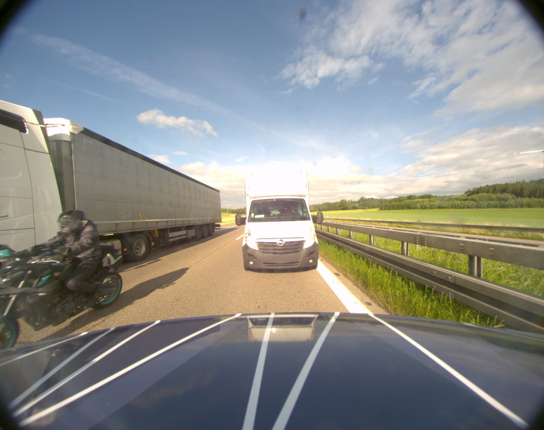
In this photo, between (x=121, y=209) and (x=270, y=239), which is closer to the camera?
(x=270, y=239)

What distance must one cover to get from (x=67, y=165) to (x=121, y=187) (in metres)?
1.54

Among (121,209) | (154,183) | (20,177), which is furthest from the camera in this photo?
(154,183)

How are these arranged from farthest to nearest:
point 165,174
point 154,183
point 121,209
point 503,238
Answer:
point 503,238, point 165,174, point 154,183, point 121,209

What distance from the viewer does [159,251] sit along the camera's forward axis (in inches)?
342

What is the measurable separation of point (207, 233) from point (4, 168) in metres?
10.9

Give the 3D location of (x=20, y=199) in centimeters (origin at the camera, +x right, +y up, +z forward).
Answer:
(-490, 35, 370)

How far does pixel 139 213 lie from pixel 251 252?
16.1 ft

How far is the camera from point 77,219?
470 centimetres

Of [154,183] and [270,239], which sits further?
[154,183]

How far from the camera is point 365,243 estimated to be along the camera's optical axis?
5.85m

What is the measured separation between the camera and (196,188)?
12524mm

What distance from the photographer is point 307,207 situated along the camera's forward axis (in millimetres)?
7079

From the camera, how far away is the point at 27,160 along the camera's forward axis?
3.86m

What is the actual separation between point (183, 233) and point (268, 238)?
7.51 metres

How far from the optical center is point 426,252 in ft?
9.62

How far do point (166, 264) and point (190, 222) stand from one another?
458 centimetres

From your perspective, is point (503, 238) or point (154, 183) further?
point (503, 238)

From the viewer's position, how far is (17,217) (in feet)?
12.0

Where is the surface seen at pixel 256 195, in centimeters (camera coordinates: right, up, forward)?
(-52, 66, 584)

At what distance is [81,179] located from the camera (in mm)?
4851

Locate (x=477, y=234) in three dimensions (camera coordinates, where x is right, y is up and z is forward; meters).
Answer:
(16.00, -1.36, 14.92)

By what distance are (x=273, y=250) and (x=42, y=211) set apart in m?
5.03
